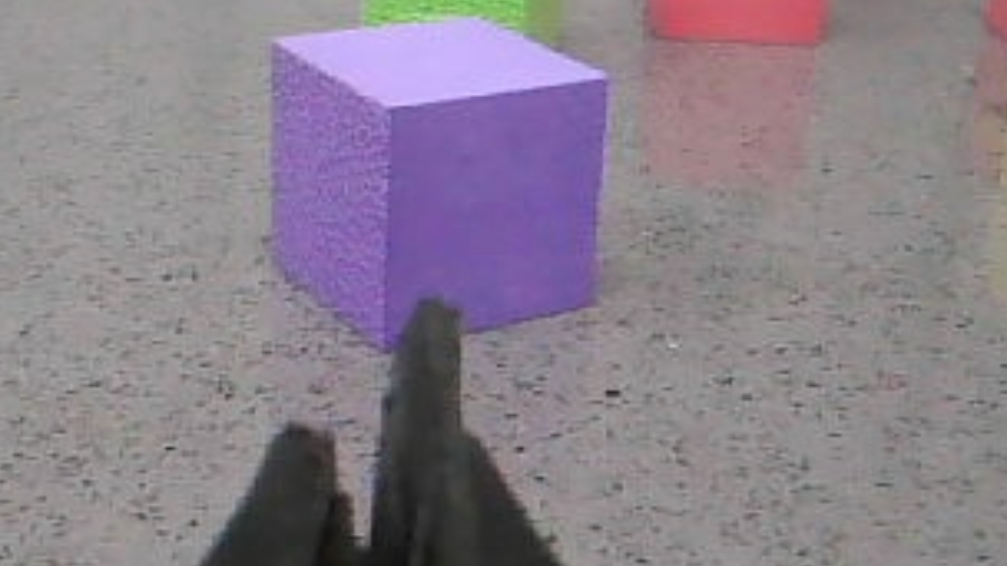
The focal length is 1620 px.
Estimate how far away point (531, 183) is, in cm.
37.7
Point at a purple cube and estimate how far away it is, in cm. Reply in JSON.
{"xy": [438, 147], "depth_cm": 36.2}
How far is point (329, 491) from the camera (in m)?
0.108
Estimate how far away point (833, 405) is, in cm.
35.5
